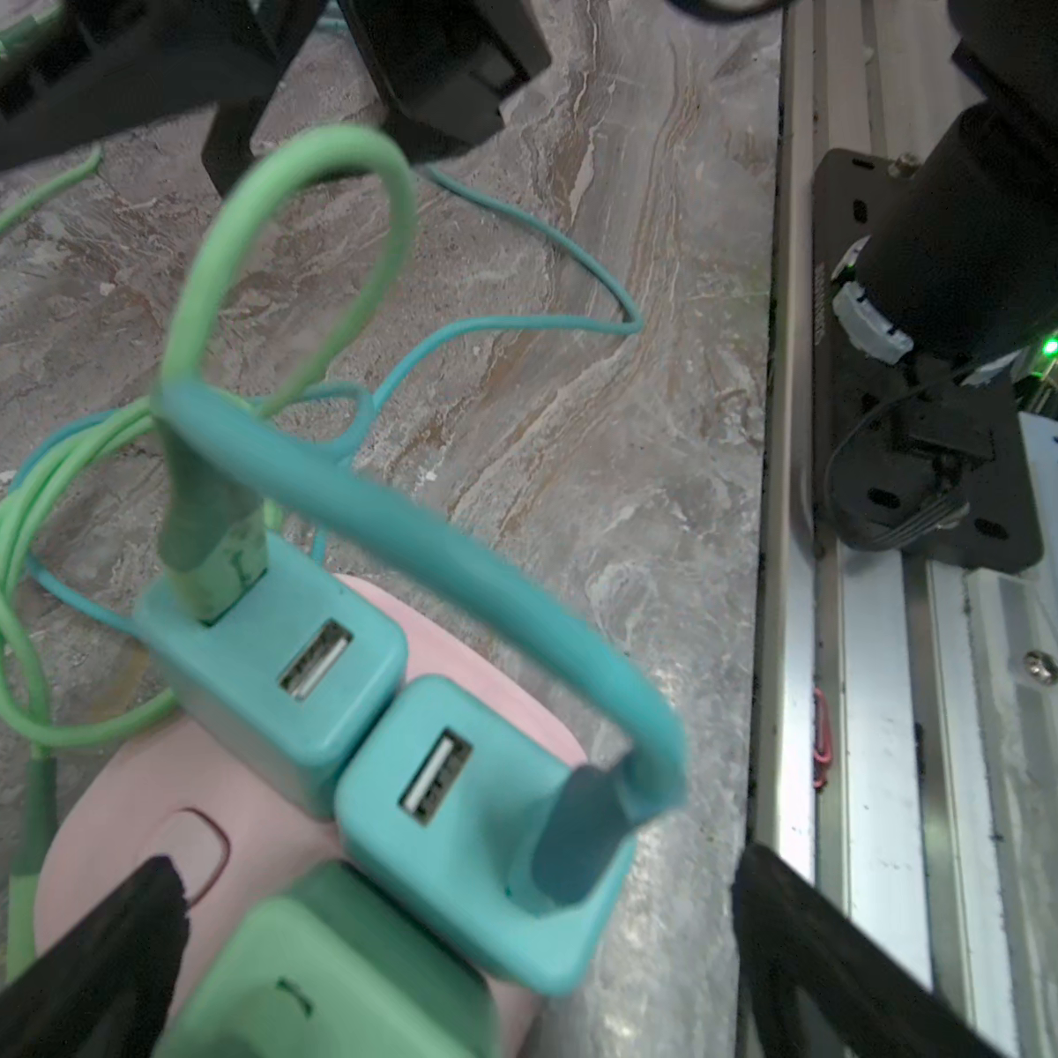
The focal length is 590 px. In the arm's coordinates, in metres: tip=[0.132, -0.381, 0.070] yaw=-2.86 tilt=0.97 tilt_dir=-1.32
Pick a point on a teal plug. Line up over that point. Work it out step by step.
Teal plug: at (288, 677)
Spot straight below the gripper: (453, 884)
Gap right in the picture ≈ -0.026 m
Gap up in the picture ≈ 0.026 m
Picture right, in the arm's axes = (cos(yaw), sin(yaw)) = (cos(-2.86), sin(-2.86)) = (-0.961, -0.278)
Picture up, in the arm's axes = (-sin(yaw), cos(yaw)) = (0.278, -0.961)
Move = gap right × picture right + gap up × picture up = -0.026 × (-0.961, -0.278) + 0.026 × (0.278, -0.961) = (0.032, -0.018) m
Target = tip + move = (0.132, -0.381) + (0.032, -0.018) = (0.164, -0.399) m
Length of the move = √(0.032² + (-0.018)²) = 0.037 m
Lined up to begin with (within 0.02 m)? 0.037 ≥ 0.02, so no
